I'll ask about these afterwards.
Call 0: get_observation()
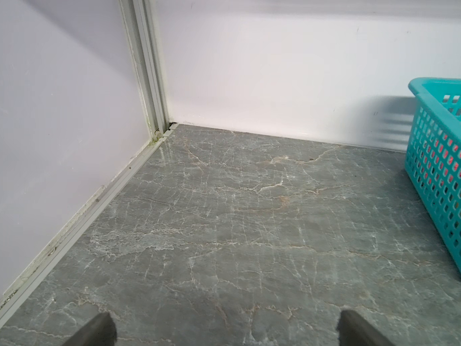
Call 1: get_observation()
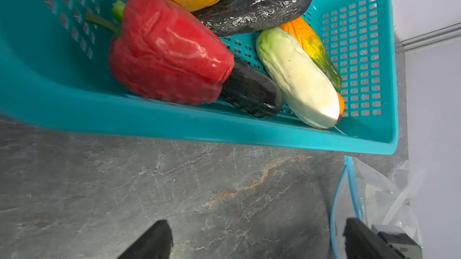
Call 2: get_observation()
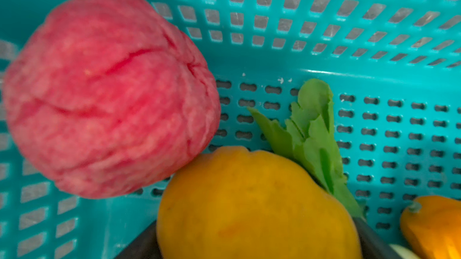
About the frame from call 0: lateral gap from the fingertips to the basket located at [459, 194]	224 millimetres right.
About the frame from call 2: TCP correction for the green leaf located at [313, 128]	34 millimetres right; 35 millimetres up.
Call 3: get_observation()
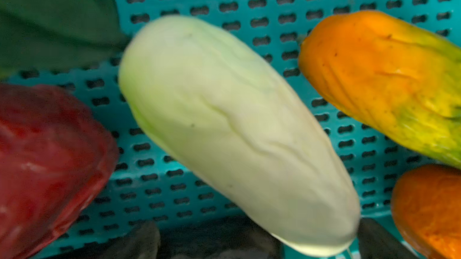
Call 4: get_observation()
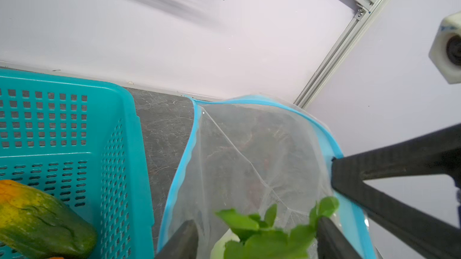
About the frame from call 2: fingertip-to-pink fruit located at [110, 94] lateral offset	40 millimetres left.
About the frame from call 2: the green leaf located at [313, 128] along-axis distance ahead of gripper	32 millimetres.
